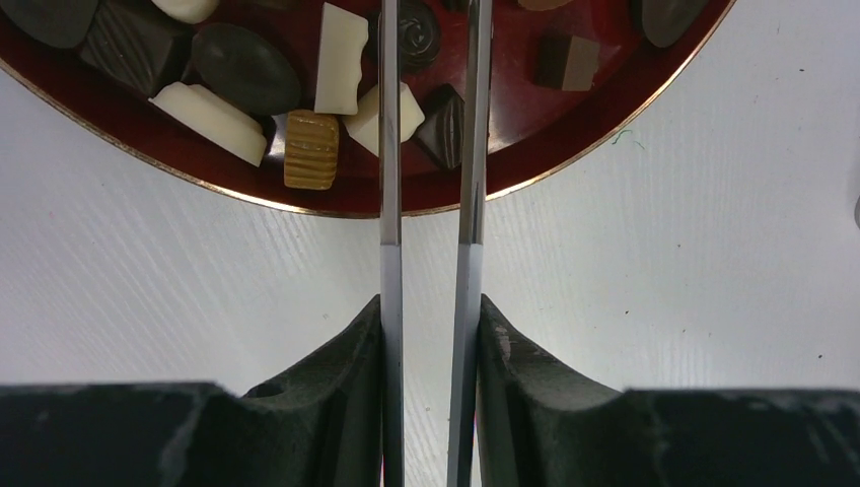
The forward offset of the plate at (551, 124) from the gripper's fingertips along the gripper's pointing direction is 8 cm.
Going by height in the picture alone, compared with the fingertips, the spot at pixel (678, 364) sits lower.
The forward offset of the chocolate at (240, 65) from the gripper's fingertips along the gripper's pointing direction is 6 cm.
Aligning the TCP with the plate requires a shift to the right.
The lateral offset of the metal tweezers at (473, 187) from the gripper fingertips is 1 cm right.
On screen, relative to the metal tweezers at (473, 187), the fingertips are lower.
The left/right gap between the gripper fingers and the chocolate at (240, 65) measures 6 cm left.
